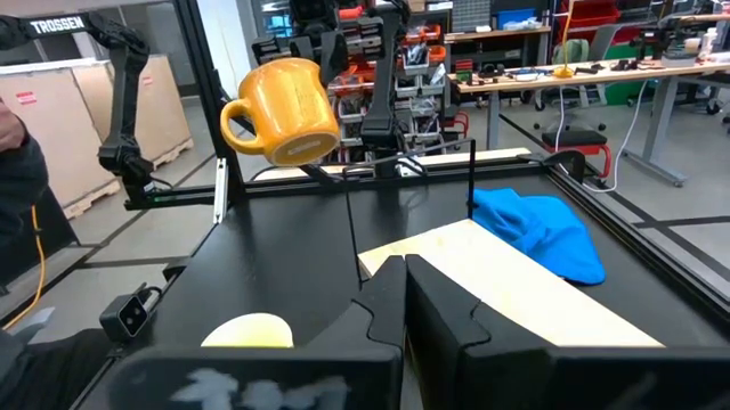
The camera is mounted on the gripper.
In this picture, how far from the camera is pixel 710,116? Close to 337 cm.
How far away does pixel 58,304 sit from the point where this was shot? I'd say 192 cm.
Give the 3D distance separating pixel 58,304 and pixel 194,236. About 78 cm.
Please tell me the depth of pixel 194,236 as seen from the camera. The camera is 247 cm from pixel 194,236.
